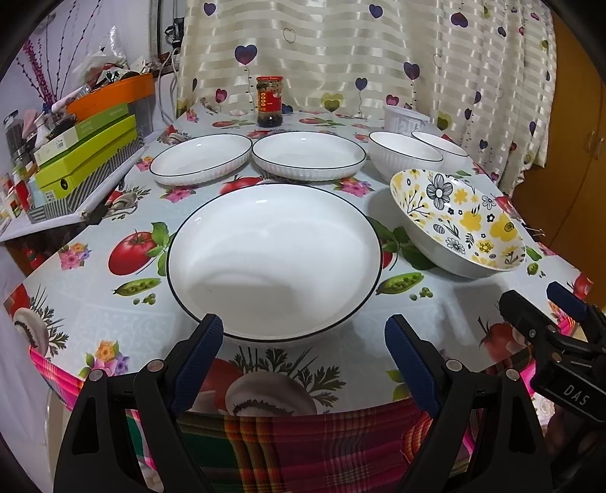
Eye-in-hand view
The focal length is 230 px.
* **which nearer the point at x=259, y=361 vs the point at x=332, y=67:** the point at x=259, y=361
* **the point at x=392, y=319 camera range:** 4.0 inches
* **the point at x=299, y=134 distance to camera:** 15.1 inches
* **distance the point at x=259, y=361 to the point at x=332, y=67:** 29.0 inches
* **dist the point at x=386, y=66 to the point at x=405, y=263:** 27.0 inches
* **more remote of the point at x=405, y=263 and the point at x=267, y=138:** the point at x=267, y=138
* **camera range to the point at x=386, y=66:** 20.2 inches
